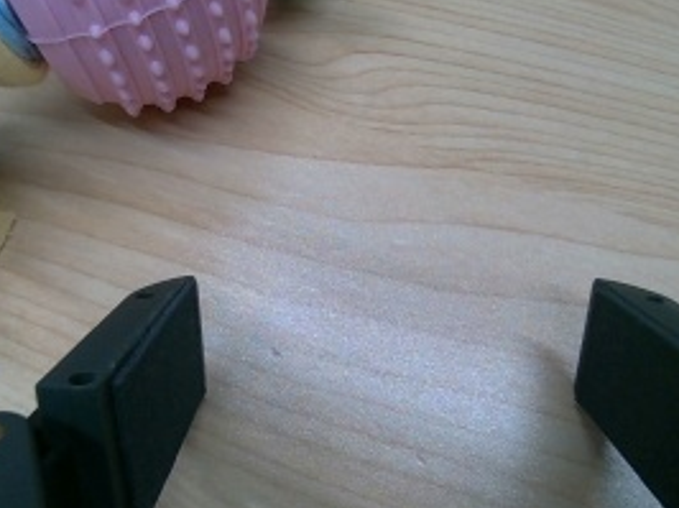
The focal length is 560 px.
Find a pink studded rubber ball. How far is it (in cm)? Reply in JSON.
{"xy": [139, 47], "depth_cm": 10.6}
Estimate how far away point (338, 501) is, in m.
0.10
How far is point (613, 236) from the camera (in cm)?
12.1
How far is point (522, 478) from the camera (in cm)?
9.7
